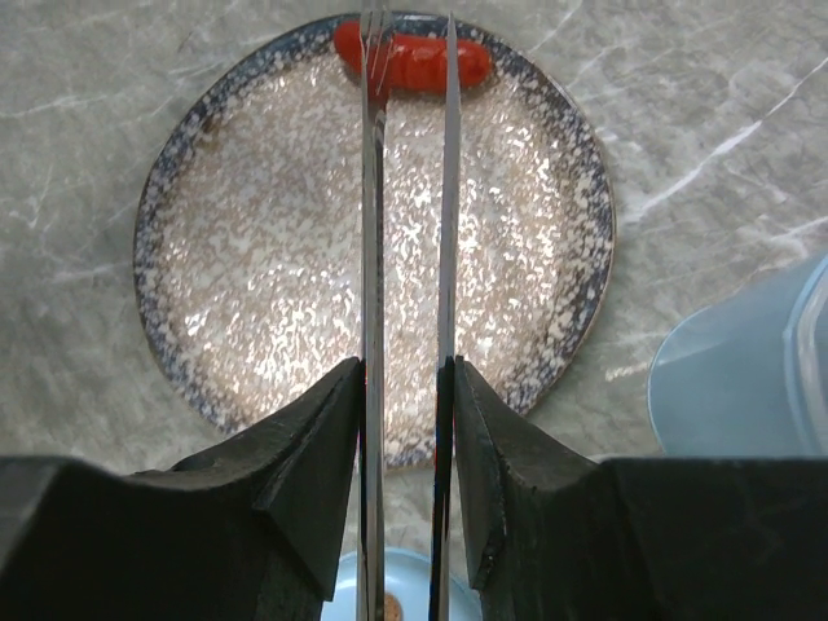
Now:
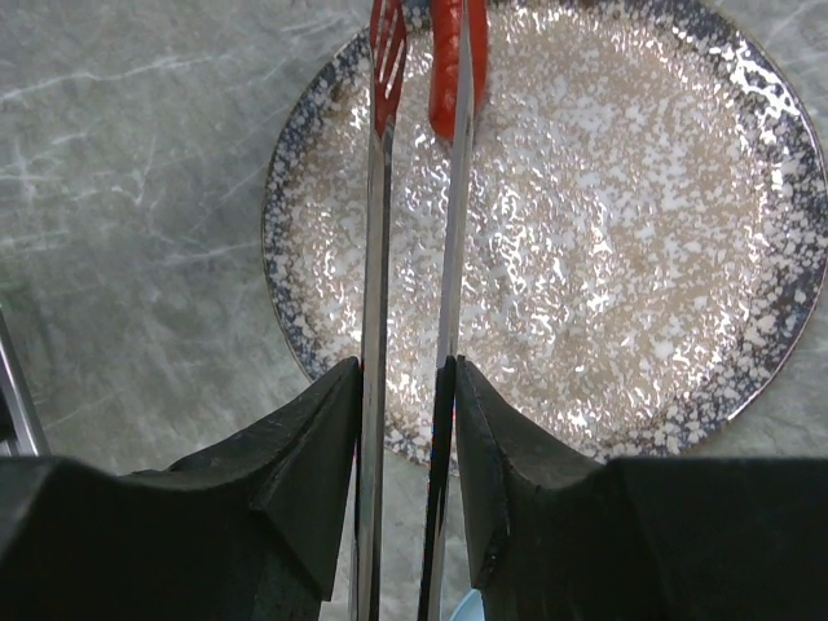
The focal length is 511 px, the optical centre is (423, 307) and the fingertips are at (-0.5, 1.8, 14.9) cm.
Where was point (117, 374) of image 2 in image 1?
[2, 385]
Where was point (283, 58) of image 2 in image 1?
[169, 97]
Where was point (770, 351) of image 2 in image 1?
[566, 342]
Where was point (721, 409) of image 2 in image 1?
[525, 396]
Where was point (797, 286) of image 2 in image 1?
[589, 285]
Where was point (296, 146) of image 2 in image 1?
[170, 173]
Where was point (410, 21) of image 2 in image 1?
[274, 63]
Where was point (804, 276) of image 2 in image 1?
[594, 276]
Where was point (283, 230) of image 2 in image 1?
[155, 247]
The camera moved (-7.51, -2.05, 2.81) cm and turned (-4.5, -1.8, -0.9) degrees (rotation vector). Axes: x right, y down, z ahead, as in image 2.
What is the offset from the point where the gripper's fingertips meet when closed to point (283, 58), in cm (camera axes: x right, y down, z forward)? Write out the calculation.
Match in image 1: (169, 97)
Lens distortion: small
With the camera's turn undone = (169, 97) rotated by (4.5, 1.8, 0.9) degrees = (184, 48)
Parallax in x = 184 - 283 = -99 px
Pixels from centre = 184 - 423 = -239 px
Depth = (focal length * move right - pixels from centre * move ahead) / parallax = (511 * (-7.51) - (-239) * 2.81) / (-99) = (-3837.61 - (-671.59)) / (-99) = -3166.02 / (-99) = 32.0 cm
Right of the camera = (x - centre x) * depth / focal length = (283 - 423) * 32.0 / 511 = -8.8 cm
Down from the camera = (y - centre y) * depth / focal length = (58 - 307) * 32.0 / 511 = -15.6 cm
From the fingertips = (right, down, depth) - fingertips = (-8.8, -15.6, 32.0) - (-0.5, 1.8, 14.9) = (-8.3, -17.4, 17.1) cm
If I closed now, would that point be between the fingertips? no
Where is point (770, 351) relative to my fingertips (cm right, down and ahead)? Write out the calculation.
Match in image 1: (566, 342)
Lens distortion: small
With the camera's turn undone = (566, 342) rotated by (4.5, 1.8, 0.9) degrees = (583, 304)
Parallax in x = 583 - 770 = -187 px
Pixels from centre = 583 - 423 = 160 px
Depth = (focal length * move right - pixels from centre * move ahead) / parallax = (511 * (-7.51) - 160 * 2.81) / (-187) = (-3837.61 - 449.6) / (-187) = -4287.21 / (-187) = 22.9 cm
Right of the camera ≈ 15.8 cm
Down from the camera ≈ 2.0 cm
From the fingertips = (right, down, depth) - fingertips = (15.8, 2.0, 22.9) - (-0.5, 1.8, 14.9) = (16.3, 0.2, 8.0) cm
If I closed now, would that point be between the fingertips? no
